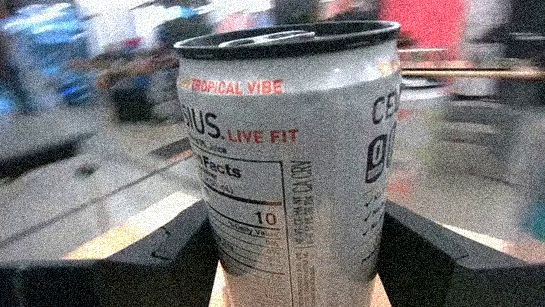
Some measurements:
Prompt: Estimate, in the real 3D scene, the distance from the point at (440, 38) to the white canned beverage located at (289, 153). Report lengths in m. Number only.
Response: 3.42

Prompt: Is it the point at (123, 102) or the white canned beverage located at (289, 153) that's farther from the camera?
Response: point at (123, 102)

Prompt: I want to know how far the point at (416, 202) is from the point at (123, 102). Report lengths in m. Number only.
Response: 4.70

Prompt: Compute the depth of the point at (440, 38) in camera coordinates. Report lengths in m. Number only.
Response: 2.76

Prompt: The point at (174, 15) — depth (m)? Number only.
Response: 4.08

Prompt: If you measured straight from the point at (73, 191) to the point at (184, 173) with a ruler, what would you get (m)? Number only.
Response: 1.00

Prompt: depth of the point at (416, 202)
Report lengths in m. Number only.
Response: 0.21

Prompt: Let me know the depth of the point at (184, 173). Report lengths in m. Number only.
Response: 2.66

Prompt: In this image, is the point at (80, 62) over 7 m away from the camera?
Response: no

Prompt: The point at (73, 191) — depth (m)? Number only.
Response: 2.52

